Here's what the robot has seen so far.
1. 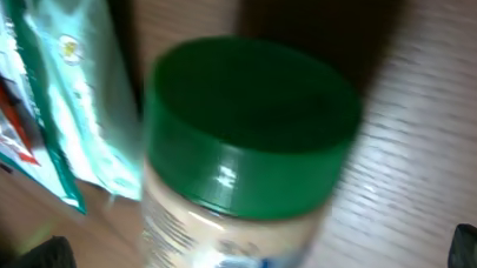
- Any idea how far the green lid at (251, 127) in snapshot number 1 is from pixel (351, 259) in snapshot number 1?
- Straight line: 11.2 cm.
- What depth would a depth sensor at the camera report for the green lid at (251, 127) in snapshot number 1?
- 10.0 cm from the camera.
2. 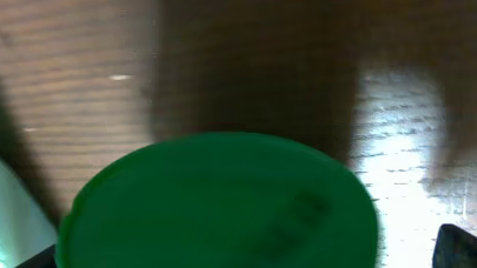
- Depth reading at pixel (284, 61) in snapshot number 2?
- Roughly 9.8 cm.
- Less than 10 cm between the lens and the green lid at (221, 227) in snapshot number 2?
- yes
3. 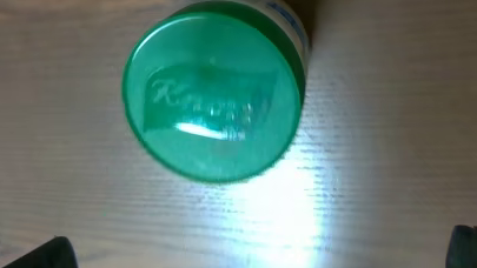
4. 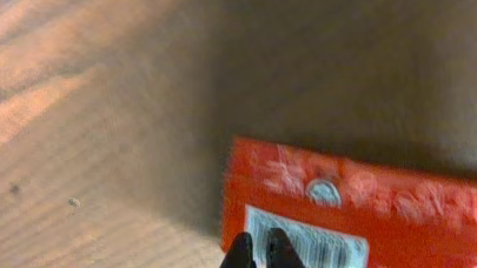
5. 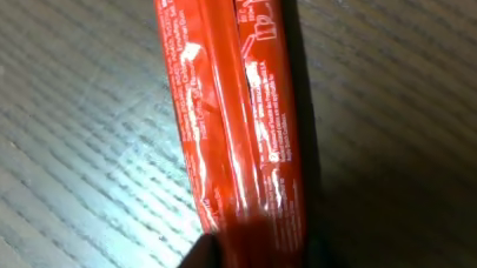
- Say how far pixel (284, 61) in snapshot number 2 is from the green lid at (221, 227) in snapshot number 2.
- 4.6 cm
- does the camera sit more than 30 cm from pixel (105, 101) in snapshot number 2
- no
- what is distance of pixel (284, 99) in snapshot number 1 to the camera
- Somewhere near 10.9 cm.
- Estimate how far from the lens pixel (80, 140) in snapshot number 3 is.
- Roughly 25.8 cm.
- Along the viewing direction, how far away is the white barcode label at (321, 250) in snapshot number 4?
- About 9.0 cm from the camera.
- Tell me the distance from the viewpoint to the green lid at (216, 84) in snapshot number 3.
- The camera is 12.8 cm from the green lid at (216, 84) in snapshot number 3.
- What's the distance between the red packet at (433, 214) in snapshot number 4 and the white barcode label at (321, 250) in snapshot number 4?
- 2.6 cm or so.
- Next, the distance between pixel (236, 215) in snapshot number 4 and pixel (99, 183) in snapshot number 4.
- Somewhere around 5.5 cm.
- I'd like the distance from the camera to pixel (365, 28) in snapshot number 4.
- 9.3 cm.
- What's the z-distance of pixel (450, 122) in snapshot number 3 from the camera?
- Roughly 20.2 cm.
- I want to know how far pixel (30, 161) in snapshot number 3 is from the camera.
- I'd say 27.5 cm.
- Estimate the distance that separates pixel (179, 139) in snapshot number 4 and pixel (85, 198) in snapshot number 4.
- Roughly 4.5 cm.
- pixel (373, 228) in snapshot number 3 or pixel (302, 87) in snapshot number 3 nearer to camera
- Pixel (302, 87) in snapshot number 3 is in front.
